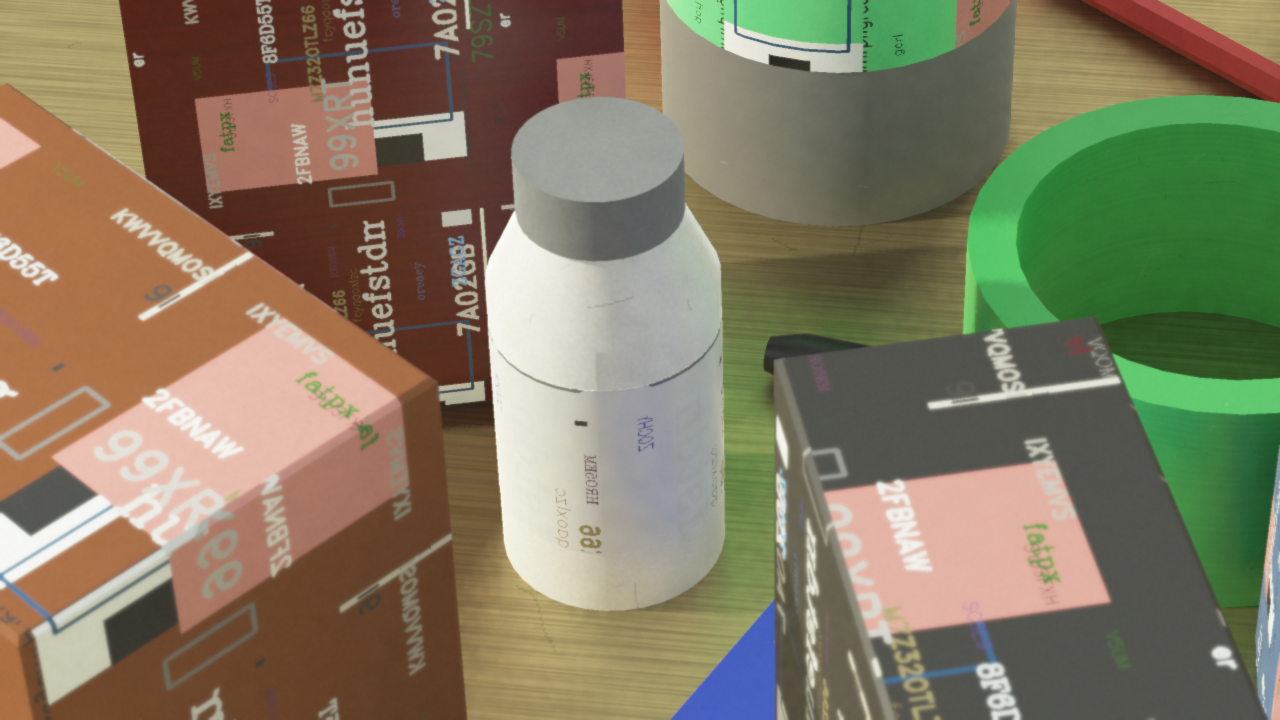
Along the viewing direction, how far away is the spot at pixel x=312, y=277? It's 665 millimetres away.
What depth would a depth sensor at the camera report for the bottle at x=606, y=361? Roughly 607 millimetres from the viewpoint.
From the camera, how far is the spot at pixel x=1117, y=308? 704 millimetres from the camera.
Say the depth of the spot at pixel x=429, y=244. Maybe 664 millimetres.
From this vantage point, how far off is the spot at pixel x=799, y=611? That's 420 millimetres.
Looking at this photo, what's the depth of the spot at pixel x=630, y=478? The spot at pixel x=630, y=478 sits about 625 millimetres away.
